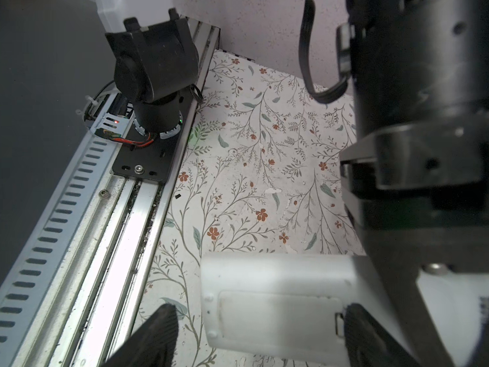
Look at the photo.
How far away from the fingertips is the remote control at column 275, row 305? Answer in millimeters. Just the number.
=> 11
